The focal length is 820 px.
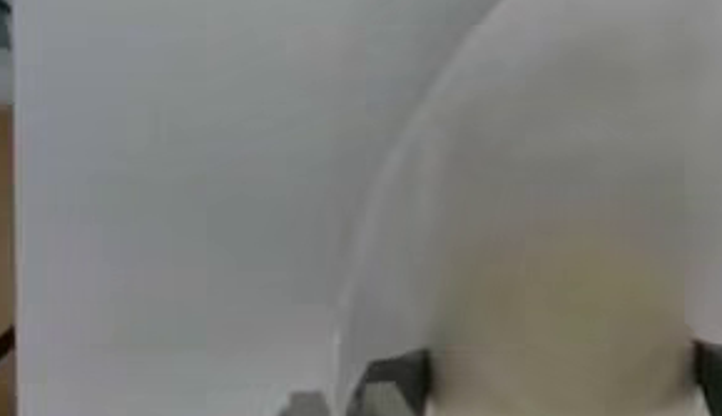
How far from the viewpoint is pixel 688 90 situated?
0.22m

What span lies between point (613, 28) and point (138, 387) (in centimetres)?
18.1

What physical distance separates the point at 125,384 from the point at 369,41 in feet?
0.43

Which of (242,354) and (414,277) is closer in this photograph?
(414,277)

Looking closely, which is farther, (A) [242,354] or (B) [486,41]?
(A) [242,354]

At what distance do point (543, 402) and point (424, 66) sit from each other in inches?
4.29

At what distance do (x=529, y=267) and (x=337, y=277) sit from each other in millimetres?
61

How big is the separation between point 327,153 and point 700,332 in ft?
0.41

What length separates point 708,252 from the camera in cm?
22.9

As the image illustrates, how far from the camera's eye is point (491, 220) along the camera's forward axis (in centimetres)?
23.1

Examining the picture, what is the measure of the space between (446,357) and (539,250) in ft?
0.16

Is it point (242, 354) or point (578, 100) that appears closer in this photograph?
point (578, 100)

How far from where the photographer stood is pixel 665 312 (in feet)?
0.75

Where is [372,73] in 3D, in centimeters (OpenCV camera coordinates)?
(0.4, -4.0, 25.0)

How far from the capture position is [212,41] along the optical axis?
25.9 cm

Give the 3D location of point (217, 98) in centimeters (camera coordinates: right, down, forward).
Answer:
(-4.2, -3.3, 26.1)

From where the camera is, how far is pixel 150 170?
0.27 meters

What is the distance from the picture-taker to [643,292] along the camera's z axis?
9.02 inches

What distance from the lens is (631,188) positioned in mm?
229

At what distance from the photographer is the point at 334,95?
0.831 ft

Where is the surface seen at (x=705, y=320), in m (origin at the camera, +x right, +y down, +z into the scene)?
(0.102, 0.034, 0.232)
